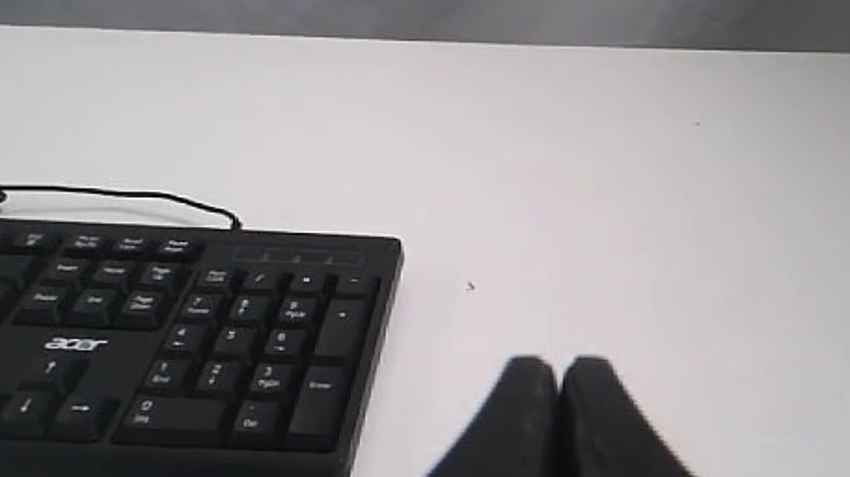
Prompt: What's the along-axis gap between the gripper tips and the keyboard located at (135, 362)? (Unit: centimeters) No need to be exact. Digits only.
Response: 21

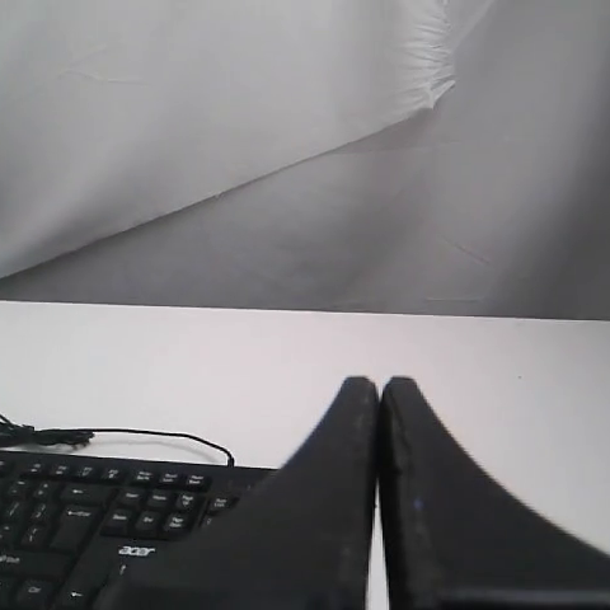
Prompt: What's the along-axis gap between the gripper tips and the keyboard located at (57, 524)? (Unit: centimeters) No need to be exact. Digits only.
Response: 24

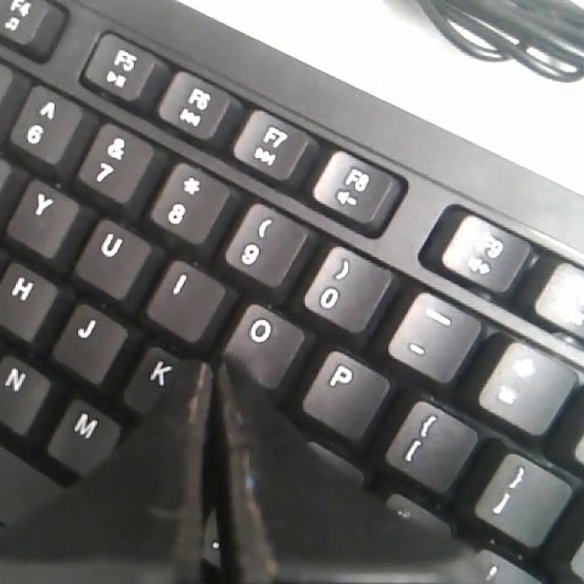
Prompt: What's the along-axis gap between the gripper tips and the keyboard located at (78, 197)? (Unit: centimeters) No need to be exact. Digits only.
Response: 4

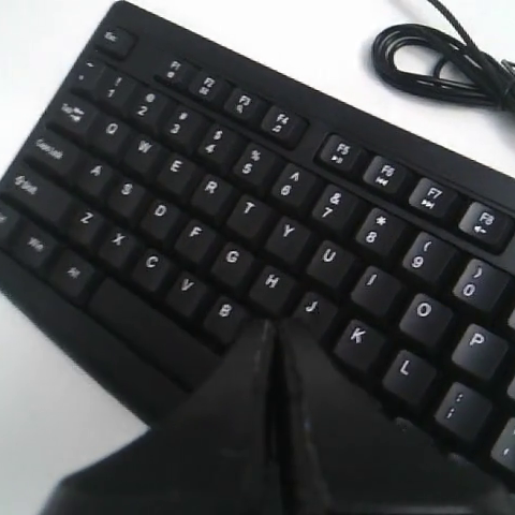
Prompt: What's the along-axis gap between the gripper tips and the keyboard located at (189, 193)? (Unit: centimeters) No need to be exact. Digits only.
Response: 11

